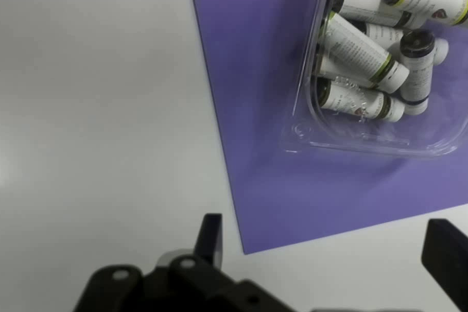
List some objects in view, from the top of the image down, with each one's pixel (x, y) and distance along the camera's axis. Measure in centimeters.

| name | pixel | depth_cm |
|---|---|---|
| small white tube | [388, 38] | 29.8 |
| small white tube | [348, 44] | 27.8 |
| small white tube | [417, 47] | 28.0 |
| small white tube | [328, 67] | 29.9 |
| small white tube | [369, 104] | 32.1 |

